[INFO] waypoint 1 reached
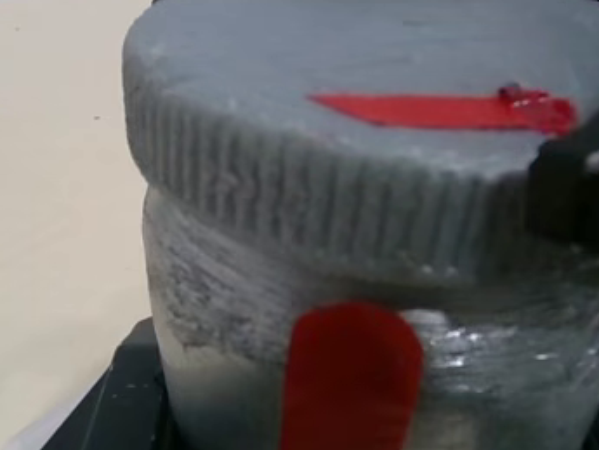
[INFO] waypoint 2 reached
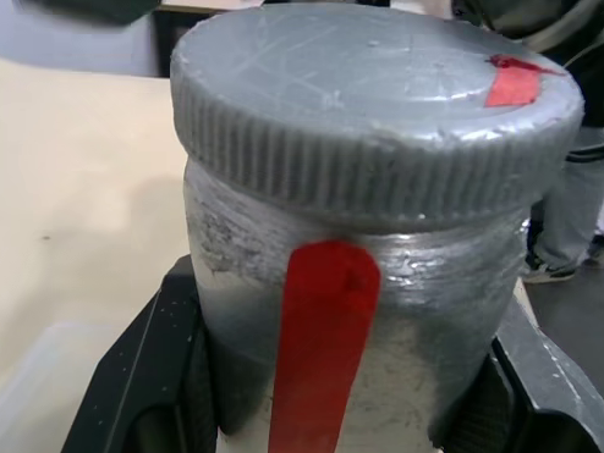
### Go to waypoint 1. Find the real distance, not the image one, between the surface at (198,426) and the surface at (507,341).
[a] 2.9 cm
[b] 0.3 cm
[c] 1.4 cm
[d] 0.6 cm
[a] 2.9 cm

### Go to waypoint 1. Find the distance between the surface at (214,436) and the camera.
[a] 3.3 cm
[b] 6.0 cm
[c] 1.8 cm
[b] 6.0 cm

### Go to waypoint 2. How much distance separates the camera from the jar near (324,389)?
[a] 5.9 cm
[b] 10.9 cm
[a] 5.9 cm

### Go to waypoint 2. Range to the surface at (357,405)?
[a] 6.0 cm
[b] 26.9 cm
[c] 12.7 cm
[a] 6.0 cm

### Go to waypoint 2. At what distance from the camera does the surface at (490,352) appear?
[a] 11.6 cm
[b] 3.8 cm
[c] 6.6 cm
[c] 6.6 cm

